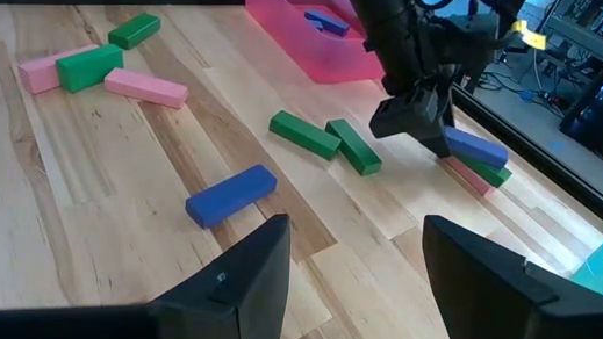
**Question:** What distance is the surface at x=98, y=96 from the camera at?
**Answer:** about 38.3 cm

**Question:** Checking: how far is the surface at x=258, y=146 from my camera right now?
**Answer:** about 38.0 cm

**Question:** Which is the closer of the two, the surface at x=182, y=286 or the surface at x=223, y=197?
**Answer:** the surface at x=182, y=286

**Question:** How far apart, point to point, are the surface at x=162, y=161 and the surface at x=424, y=213?
**Answer:** about 24.7 cm

**Question:** Along the viewing direction, how far away is the surface at x=162, y=161?
**Answer:** about 33.8 cm

**Question:** I'd like the distance from the camera to the surface at x=424, y=213.
**Answer:** about 36.3 cm

**Question:** How far does the surface at x=334, y=214 lie from the point of view of this shot?
**Answer:** about 33.7 cm

